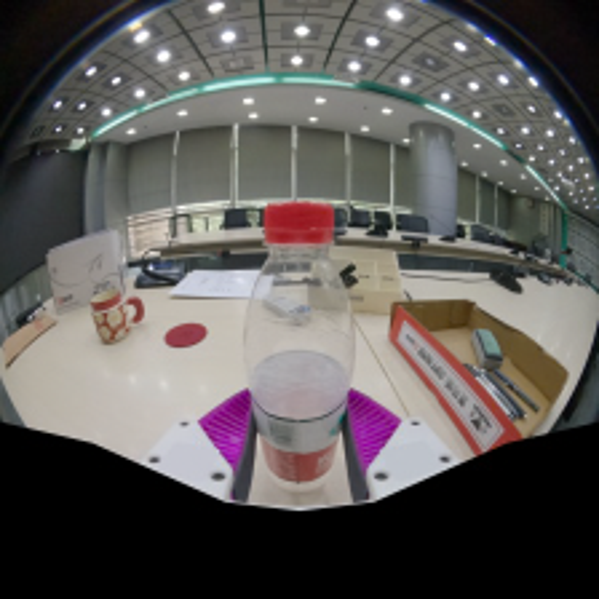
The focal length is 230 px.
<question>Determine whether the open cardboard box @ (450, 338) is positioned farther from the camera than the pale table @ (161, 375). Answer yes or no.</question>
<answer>Yes.</answer>
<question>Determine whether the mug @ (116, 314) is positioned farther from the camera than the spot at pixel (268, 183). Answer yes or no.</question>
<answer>No.</answer>
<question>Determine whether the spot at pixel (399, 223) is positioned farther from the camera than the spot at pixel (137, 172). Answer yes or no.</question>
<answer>Yes.</answer>
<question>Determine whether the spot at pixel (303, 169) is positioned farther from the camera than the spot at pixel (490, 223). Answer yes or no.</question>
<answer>No.</answer>
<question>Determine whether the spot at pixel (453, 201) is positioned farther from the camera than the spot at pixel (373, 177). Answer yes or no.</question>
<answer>No.</answer>
